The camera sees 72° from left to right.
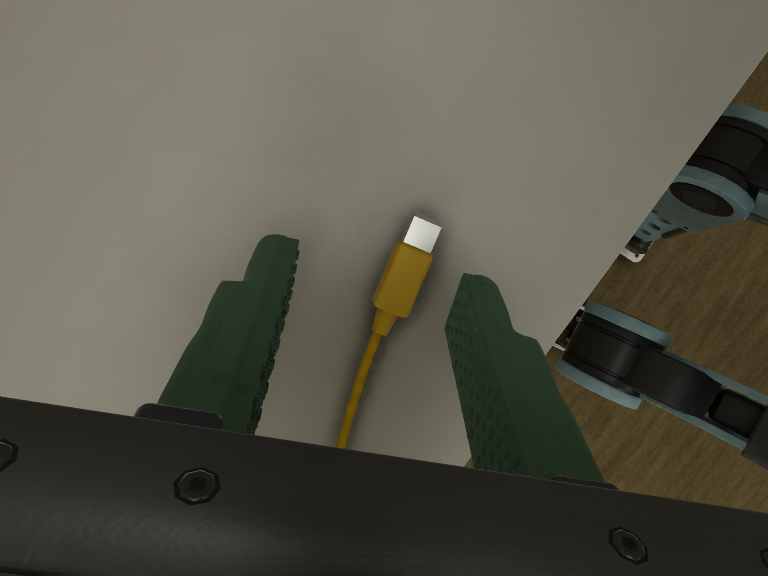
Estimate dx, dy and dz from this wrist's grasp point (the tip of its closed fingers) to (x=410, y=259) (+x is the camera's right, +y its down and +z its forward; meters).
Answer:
(0.013, -0.010, 0.053)

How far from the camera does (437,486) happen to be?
0.06 meters

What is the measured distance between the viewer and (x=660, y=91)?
8.58 inches

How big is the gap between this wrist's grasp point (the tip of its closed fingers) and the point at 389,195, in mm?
72

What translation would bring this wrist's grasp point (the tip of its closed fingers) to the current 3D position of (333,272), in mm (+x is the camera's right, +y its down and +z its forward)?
(-18, -6, 64)

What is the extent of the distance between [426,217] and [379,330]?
0.05 meters

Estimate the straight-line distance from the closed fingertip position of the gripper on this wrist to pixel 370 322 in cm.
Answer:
7.1

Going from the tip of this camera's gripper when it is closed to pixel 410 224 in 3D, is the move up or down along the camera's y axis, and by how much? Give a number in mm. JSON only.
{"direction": "up", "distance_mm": 24}

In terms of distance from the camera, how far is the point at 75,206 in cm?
20.4

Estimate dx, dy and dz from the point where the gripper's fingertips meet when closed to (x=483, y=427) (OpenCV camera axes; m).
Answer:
(0.023, 0.030, -0.042)

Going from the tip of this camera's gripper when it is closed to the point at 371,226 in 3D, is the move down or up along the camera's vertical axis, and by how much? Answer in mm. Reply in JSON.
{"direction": "up", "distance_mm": 24}

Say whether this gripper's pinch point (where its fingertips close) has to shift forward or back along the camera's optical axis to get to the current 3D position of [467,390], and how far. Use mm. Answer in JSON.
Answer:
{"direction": "back", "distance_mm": 28}

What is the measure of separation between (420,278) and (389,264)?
0.01 metres

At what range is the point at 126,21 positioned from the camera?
0.20 m

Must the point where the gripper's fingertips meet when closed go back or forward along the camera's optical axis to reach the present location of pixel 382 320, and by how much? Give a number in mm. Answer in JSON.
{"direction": "forward", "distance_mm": 59}

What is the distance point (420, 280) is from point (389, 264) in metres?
0.01

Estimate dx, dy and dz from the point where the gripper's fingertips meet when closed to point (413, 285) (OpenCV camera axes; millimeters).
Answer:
(14, 0, 55)

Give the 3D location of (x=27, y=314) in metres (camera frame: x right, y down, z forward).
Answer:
(-0.142, 0.011, 0.209)

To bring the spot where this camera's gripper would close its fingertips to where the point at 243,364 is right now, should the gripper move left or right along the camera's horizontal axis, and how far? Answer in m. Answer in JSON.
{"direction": "left", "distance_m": 0.023}

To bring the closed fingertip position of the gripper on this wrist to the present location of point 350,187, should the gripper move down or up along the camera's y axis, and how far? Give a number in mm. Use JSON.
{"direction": "up", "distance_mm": 40}
